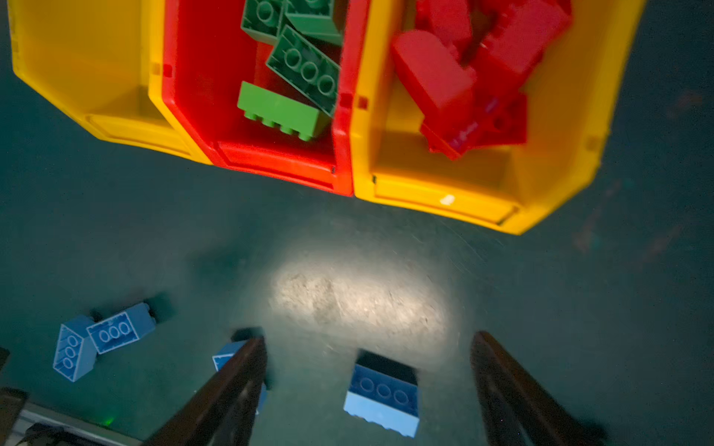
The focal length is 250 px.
Turn the picture a quarter turn counterclockwise: would the green lego near [264, 104] be below or above the light-blue lego near [383, 400]? Return JSON.
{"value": "below"}

A person stands opposite the camera, facing it. Is 'reach right from the light-blue lego near [383, 400]' the right advice for getting the green lego near [264, 104]? Return JSON.
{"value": "yes"}

